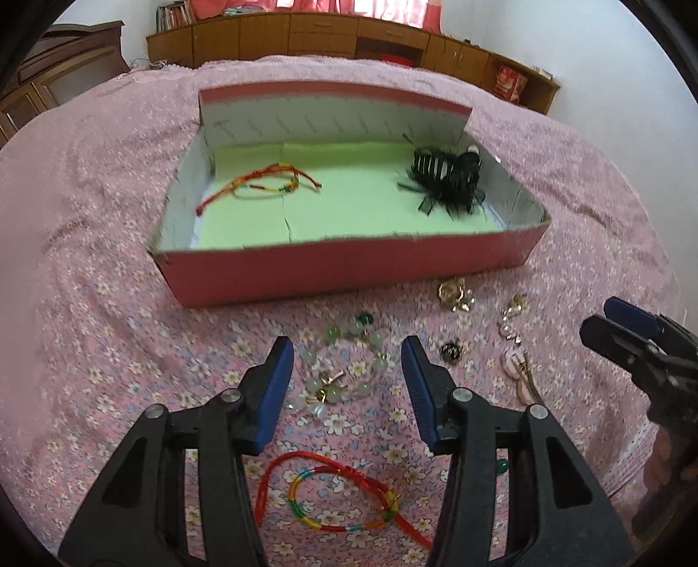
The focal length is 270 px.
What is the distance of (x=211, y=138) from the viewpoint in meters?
0.200

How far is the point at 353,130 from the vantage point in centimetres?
23.1

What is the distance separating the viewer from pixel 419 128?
238 mm

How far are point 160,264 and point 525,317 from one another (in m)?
0.240

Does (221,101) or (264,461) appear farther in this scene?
(221,101)

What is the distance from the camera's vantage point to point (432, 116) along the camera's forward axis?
0.226 meters

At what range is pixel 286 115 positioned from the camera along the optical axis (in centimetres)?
20.4

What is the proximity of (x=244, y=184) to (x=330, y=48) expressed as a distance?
207.3cm

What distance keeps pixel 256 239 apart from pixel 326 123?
13.3 cm

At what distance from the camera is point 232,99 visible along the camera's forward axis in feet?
0.574

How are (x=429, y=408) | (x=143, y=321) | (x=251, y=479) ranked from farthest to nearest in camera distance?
1. (x=143, y=321)
2. (x=251, y=479)
3. (x=429, y=408)

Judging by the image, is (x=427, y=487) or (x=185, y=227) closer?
(x=427, y=487)

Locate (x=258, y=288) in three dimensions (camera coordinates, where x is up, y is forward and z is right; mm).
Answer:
(-5, 135, -45)

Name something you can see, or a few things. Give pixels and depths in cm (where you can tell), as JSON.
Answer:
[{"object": "red box", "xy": [349, 266], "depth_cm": 13.5}, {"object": "pink hair pin", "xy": [521, 375], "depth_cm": 14.1}, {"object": "black hair clip", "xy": [445, 179], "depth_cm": 22.6}, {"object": "red string bracelet", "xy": [262, 186]}, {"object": "green bead bracelet", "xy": [345, 367]}]

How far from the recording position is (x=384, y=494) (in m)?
0.095

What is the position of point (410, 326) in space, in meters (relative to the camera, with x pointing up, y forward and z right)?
(-0.029, 0.156, 0.040)

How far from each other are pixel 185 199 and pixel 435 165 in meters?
0.217

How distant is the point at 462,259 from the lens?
157 mm
